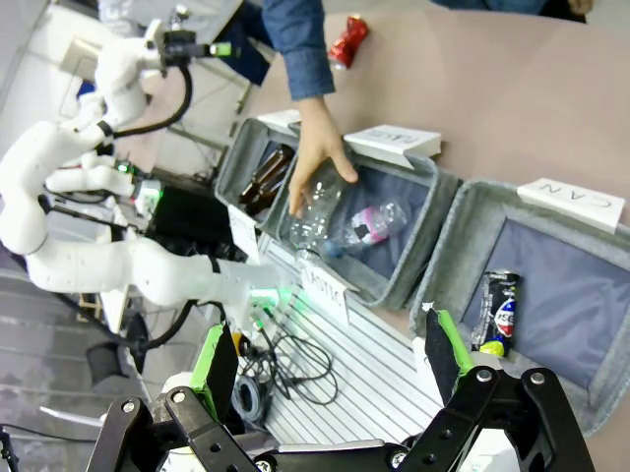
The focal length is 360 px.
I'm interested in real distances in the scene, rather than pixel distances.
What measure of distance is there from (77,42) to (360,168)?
5.432m

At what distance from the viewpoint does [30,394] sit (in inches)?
93.75

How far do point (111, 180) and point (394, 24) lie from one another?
152.6 centimetres

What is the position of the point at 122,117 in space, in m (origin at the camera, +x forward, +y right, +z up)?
(0.723, -0.454, 0.295)

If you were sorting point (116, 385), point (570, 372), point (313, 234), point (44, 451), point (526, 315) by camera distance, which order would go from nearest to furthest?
1. point (570, 372)
2. point (526, 315)
3. point (313, 234)
4. point (44, 451)
5. point (116, 385)

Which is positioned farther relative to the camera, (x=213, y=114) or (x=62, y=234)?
(x=62, y=234)

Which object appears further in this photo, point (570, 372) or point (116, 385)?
point (116, 385)

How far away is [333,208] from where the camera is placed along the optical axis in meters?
0.682

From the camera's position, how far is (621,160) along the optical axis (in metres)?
0.343

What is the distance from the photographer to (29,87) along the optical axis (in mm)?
3560

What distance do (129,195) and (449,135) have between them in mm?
1662

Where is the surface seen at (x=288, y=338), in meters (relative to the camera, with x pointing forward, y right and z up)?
(0.908, -0.069, -0.249)

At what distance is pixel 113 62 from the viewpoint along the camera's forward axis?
2.098ft

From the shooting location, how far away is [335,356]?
2.628 ft

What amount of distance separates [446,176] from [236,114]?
2807 millimetres

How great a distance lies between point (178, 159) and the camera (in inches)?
114.35

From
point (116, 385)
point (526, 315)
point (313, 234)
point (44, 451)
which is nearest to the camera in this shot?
point (526, 315)

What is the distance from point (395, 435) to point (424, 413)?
3.48 inches

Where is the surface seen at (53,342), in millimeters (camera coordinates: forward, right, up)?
(3126, -2912, -1108)

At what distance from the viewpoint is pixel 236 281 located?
90.9 cm

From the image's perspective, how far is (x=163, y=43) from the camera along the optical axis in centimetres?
67.2

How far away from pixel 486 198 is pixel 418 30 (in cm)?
41.9

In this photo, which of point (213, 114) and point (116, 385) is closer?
point (213, 114)
